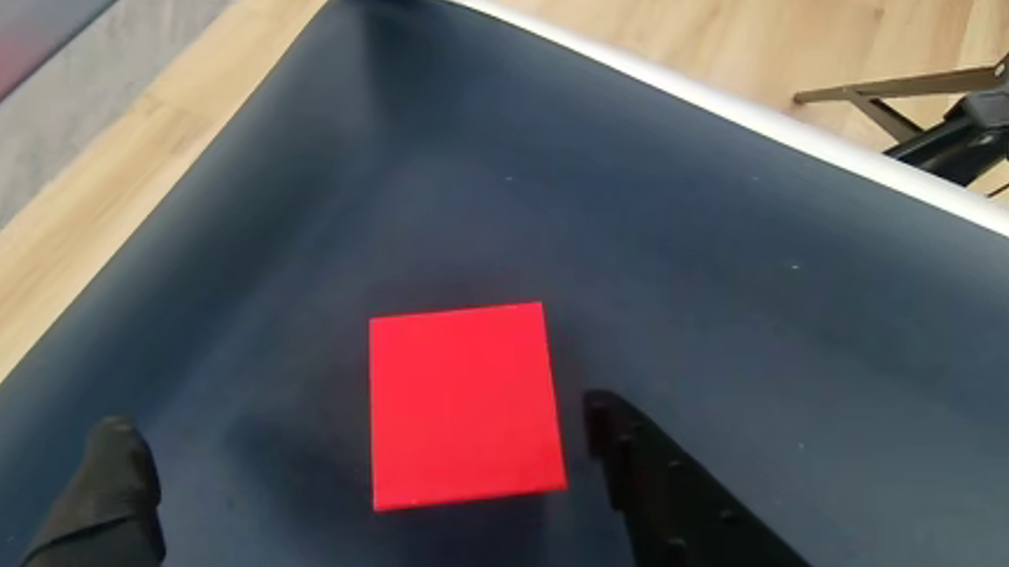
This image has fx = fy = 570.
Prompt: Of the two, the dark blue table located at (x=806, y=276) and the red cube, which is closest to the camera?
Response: red cube

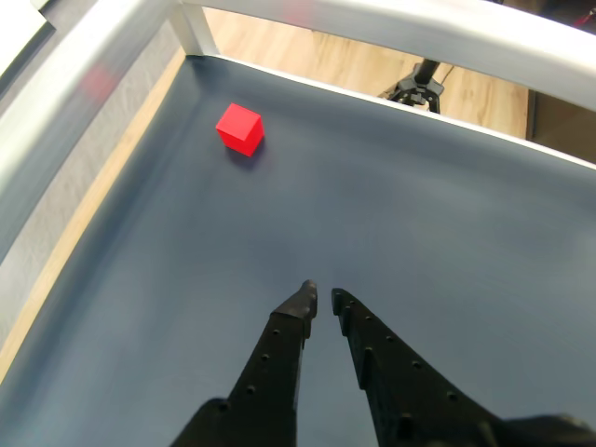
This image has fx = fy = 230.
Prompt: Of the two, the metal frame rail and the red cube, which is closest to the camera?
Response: metal frame rail

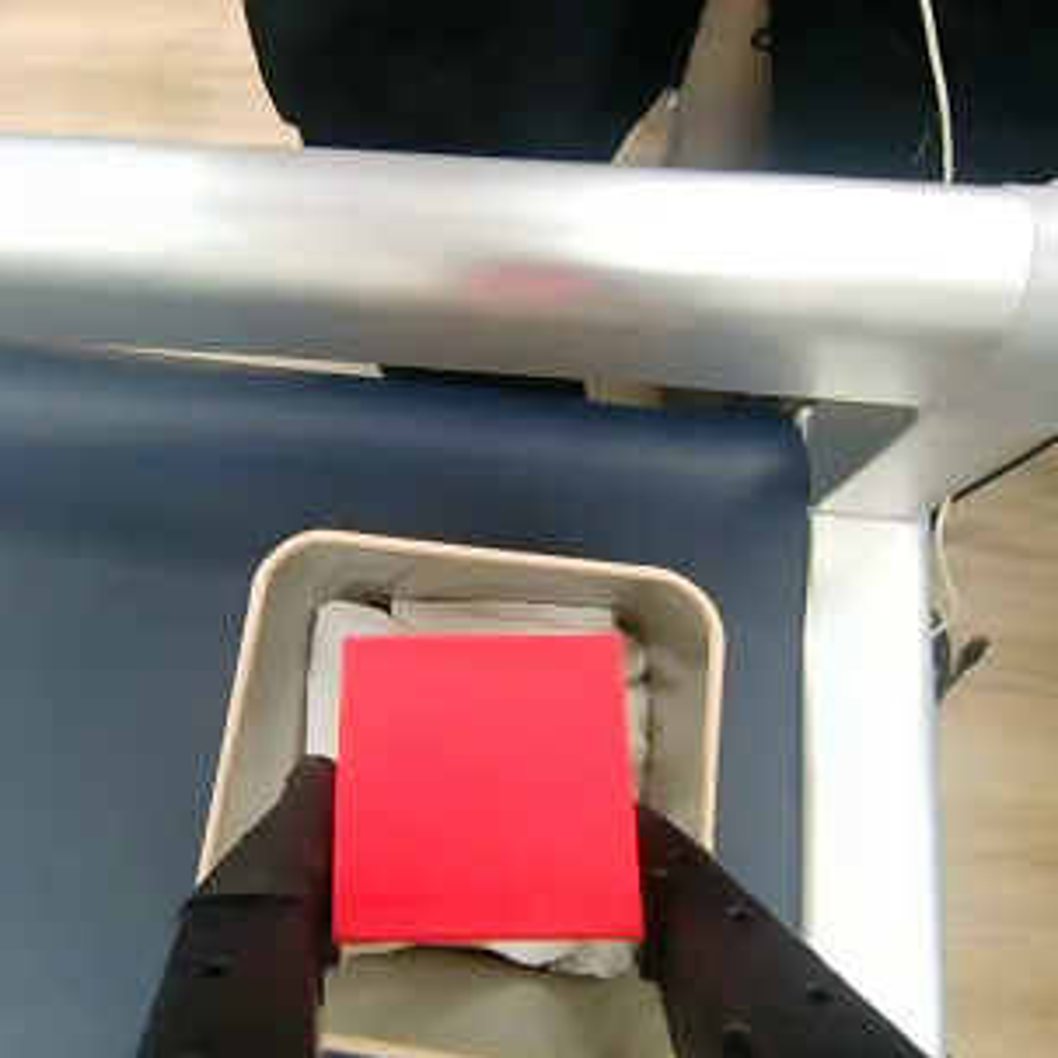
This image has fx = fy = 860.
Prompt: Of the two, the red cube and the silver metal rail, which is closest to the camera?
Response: red cube

